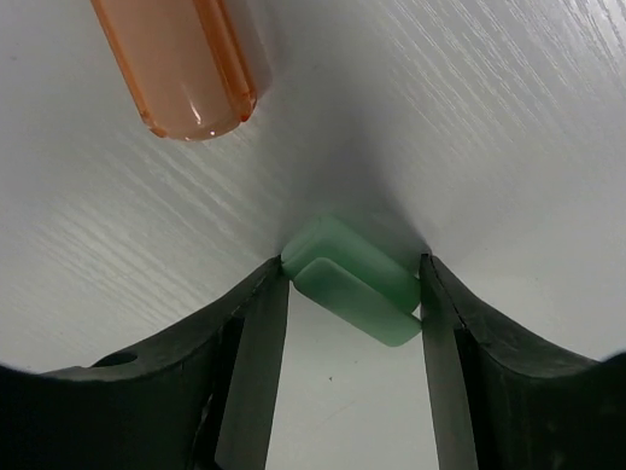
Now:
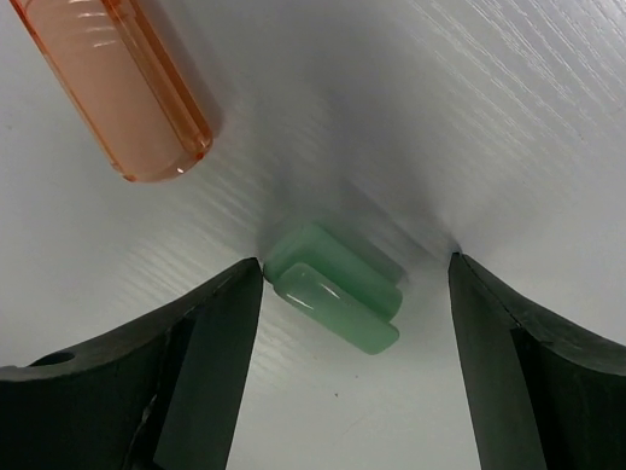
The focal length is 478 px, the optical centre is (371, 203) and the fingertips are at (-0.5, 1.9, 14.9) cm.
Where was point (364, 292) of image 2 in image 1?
[389, 286]
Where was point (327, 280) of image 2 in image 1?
[350, 275]
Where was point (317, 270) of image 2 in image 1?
[340, 264]
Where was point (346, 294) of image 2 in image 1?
[370, 288]
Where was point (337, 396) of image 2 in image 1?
[330, 380]
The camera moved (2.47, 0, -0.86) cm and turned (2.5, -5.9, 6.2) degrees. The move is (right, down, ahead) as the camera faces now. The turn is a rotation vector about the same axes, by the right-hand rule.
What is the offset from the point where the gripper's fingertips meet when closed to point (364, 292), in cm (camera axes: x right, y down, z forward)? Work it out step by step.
Match in image 1: (389, 286)
Lens distortion: small
With the camera's turn undone = (389, 286) rotated by (-2.5, 5.9, -6.2) degrees = (449, 303)
Parallax in x = 449 - 364 = 85 px
Pixels from centre = 449 - 371 = 78 px
Depth = (focal length * move right - pixels from centre * move ahead) / parallax = (478 * 2.47 - 78 * (-0.86)) / 85 = (1180.66 - (-67.08)) / 85 = 1247.74 / 85 = 14.7 cm
Right of the camera = (x - centre x) * depth / focal length = (364 - 371) * 14.7 / 478 = -0.2 cm
Down from the camera = (y - centre y) * depth / focal length = (292 - 203) * 14.7 / 478 = 2.7 cm
Offset = (right, down, depth) - fingertips = (-0.2, 2.7, 14.7) - (-0.5, 1.9, 14.9) = (0.3, 0.8, -0.2) cm
Would the fingertips close on that exact spot? yes
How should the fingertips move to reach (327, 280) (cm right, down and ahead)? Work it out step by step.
Match in image 1: (350, 275)
Lens distortion: small
With the camera's turn undone = (350, 275) rotated by (-2.5, 5.9, -6.2) degrees = (408, 296)
Parallax in x = 408 - 327 = 81 px
Pixels from centre = 408 - 371 = 37 px
Depth = (focal length * move right - pixels from centre * move ahead) / parallax = (478 * 2.47 - 37 * (-0.86)) / 81 = (1180.66 - (-31.82)) / 81 = 1212.48 / 81 = 15.0 cm
Right of the camera = (x - centre x) * depth / focal length = (327 - 371) * 15.0 / 478 = -1.4 cm
Down from the camera = (y - centre y) * depth / focal length = (280 - 203) * 15.0 / 478 = 2.4 cm
Offset = (right, down, depth) - fingertips = (-1.4, 2.4, 15.0) - (-0.5, 1.9, 14.9) = (-0.9, 0.5, 0.1) cm
Would the fingertips close on that exact spot? yes
